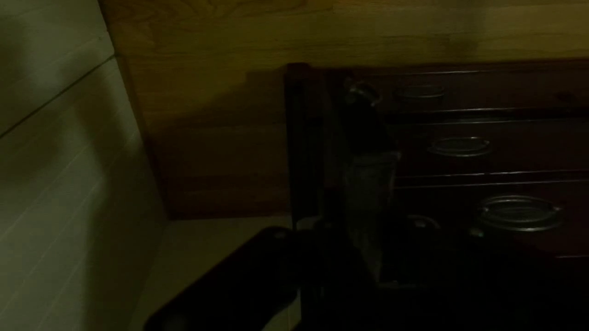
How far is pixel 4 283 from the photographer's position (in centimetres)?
48.8

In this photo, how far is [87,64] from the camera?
0.715 m

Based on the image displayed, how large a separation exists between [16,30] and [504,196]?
29.28 inches

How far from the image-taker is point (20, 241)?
52.1 centimetres

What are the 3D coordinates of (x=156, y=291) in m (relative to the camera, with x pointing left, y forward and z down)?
(0.385, 0.925, 0.338)

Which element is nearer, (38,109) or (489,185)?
(489,185)

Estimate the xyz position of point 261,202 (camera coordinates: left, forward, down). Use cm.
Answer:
(11.9, 114.2, 11.9)

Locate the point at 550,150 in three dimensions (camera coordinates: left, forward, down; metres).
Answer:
(-0.372, 0.496, -0.026)

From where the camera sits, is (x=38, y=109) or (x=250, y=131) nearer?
(x=38, y=109)

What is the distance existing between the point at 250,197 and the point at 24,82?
0.692 metres

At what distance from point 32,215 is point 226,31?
1.831ft

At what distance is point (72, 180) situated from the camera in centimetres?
65.5

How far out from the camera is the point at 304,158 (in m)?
0.506

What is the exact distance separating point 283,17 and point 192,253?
723mm

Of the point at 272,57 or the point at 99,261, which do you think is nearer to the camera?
the point at 99,261

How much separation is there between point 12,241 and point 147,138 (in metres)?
0.517

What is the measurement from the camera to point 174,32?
821 mm

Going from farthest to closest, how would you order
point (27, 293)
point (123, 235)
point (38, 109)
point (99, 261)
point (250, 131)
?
point (250, 131)
point (123, 235)
point (99, 261)
point (38, 109)
point (27, 293)

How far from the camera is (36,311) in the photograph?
54.3 cm

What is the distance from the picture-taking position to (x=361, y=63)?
0.879 metres

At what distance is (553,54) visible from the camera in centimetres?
88.2

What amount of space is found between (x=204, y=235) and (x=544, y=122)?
0.939 metres

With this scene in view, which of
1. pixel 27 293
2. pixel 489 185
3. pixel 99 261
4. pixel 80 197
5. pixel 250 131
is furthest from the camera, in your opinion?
pixel 250 131
